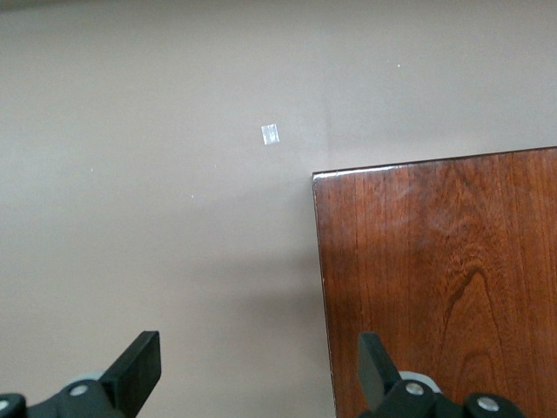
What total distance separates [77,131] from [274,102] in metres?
0.339

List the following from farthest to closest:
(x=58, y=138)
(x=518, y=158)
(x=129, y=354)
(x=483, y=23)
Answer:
(x=58, y=138) → (x=483, y=23) → (x=518, y=158) → (x=129, y=354)

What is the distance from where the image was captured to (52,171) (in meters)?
0.579

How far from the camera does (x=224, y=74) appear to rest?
54.3 centimetres

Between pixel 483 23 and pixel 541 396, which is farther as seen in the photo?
pixel 483 23

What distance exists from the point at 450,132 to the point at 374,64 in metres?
0.161

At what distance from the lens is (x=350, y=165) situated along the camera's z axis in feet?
1.783

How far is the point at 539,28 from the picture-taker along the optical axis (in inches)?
19.92

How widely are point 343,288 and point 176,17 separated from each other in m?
0.496

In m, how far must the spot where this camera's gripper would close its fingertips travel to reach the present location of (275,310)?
0.422

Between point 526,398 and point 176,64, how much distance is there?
0.641 m

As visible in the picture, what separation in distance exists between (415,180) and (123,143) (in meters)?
0.469

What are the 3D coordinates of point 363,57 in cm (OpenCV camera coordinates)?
(12.9, -24.5, 52.7)

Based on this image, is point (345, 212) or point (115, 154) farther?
point (115, 154)

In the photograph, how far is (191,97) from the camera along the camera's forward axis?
0.550m

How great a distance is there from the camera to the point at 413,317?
1.145ft

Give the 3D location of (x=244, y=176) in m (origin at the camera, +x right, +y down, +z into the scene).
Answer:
(-0.060, -0.060, 0.557)

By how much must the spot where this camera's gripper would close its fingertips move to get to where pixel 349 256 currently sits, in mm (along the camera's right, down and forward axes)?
(81, -17, 183)

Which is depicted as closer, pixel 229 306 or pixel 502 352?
pixel 502 352

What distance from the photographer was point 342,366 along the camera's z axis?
35.8 centimetres

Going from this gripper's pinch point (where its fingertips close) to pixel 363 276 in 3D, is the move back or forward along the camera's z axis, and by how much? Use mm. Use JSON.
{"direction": "forward", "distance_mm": 184}

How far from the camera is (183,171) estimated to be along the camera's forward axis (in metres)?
0.563

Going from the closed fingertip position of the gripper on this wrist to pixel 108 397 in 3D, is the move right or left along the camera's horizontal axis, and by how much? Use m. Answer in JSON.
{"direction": "left", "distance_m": 0.047}

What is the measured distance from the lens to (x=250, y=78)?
54.1 cm

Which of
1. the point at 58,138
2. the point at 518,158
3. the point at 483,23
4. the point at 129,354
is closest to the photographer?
the point at 129,354

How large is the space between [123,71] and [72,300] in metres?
0.407

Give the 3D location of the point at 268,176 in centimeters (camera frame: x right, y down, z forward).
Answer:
(-2.1, -6.0, 55.4)
